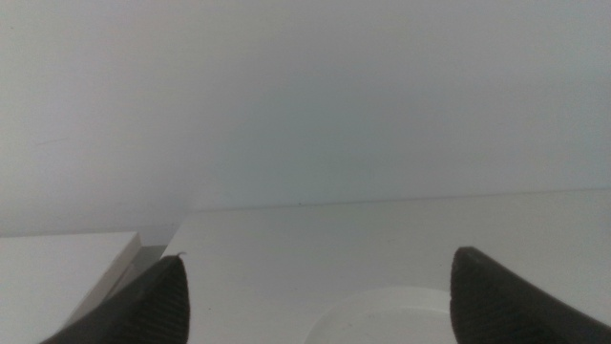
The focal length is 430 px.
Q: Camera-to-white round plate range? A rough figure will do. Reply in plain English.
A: Roughly 40cm from the viewpoint.
